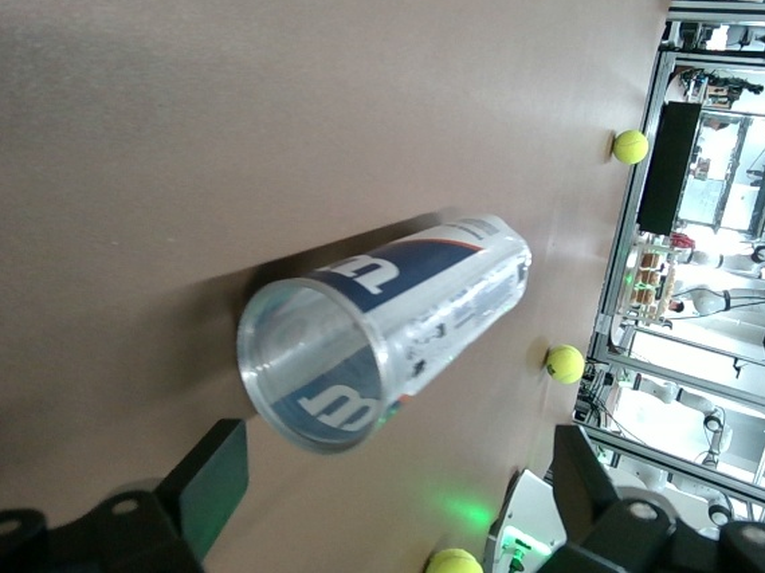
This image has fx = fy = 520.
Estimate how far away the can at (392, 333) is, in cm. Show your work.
Real size ≈ 6.7 cm
Edge pixels: (365, 254), (413, 394)
Size in the image = √((413 - 365)² + (394 - 254)²) = 148 px
Depth = focal length · real size / size in the image = 520 · 6.7 / 148 = 23.5 cm
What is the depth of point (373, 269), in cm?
23.2
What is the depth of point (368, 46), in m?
0.260
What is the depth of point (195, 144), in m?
0.183
